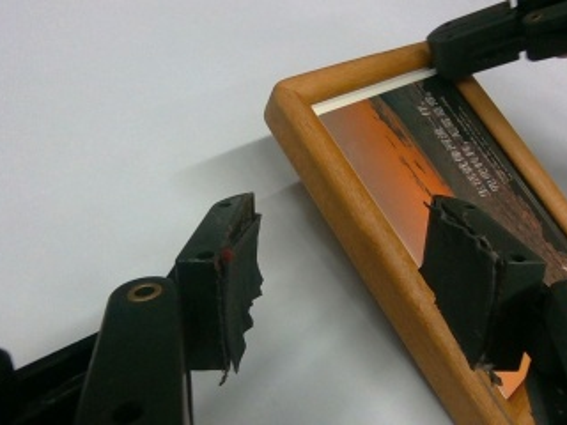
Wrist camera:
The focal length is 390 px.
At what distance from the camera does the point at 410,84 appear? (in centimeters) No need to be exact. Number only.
20
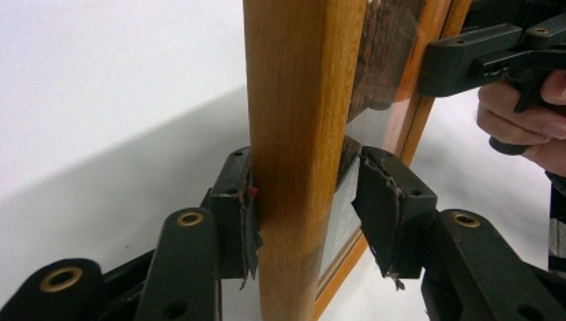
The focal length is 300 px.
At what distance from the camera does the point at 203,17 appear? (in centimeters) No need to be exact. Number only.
30
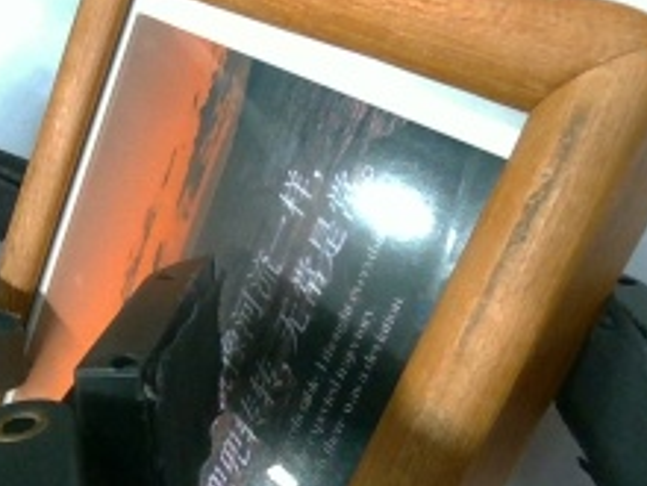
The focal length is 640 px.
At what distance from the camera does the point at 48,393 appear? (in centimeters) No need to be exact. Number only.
14
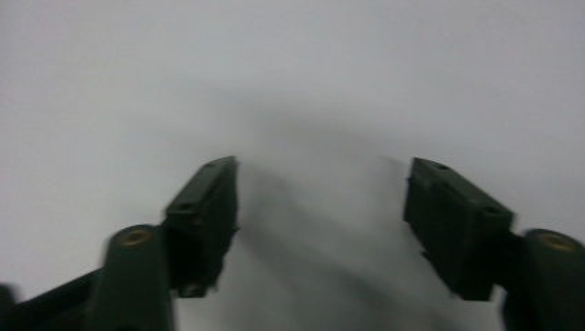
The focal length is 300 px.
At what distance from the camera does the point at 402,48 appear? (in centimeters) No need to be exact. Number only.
15
